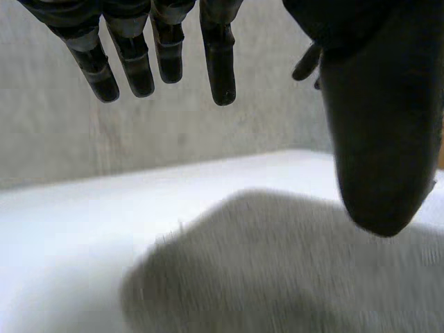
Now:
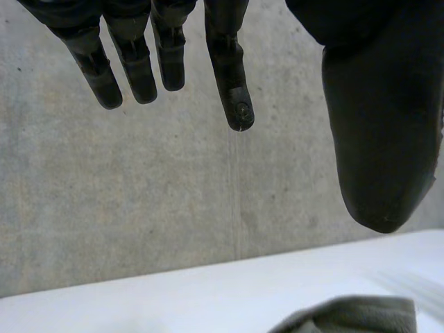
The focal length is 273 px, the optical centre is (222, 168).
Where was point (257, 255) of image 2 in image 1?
[122, 172]
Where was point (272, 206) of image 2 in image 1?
[137, 119]
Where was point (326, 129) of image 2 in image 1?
[194, 42]
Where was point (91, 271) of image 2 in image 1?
out of view
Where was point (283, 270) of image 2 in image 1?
[146, 181]
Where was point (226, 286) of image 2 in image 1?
[77, 195]
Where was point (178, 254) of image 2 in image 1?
[19, 171]
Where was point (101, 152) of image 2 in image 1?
out of view
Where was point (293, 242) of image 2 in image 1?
[162, 159]
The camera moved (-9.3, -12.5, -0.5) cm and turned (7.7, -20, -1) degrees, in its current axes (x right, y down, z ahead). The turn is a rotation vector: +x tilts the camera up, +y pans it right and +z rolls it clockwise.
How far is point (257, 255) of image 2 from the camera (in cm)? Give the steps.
In image 1: (122, 172)
Lens distortion: small
With the camera's turn undone = (122, 172) rotated by (-7.7, 20, 1) degrees = (221, 207)
Parallax in y = 207 − 255 = -48 px
Pixels from centre = 207 − 168 = 39 px
Depth = (focal length × move down − pixels from centre × move ahead) / parallax = (273 × (-12.5) − 39 × (-0.5)) / (-48) = (-3412.5 − (-19.5)) / (-48) = -3393 / (-48) = 70.7 cm
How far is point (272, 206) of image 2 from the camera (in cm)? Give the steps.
In image 1: (137, 119)
Lens distortion: small
With the camera's turn undone = (137, 119) rotated by (-7.7, 20, 1) degrees = (236, 157)
Parallax in y = 157 − 206 = -49 px
Pixels from centre = 157 − 168 = -11 px
Depth = (focal length × move down − pixels from centre × move ahead) / parallax = (273 × (-12.5) − (-11) × (-0.5)) / (-49) = (-3412.5 − 5.5) / (-49) = -3418 / (-49) = 69.8 cm
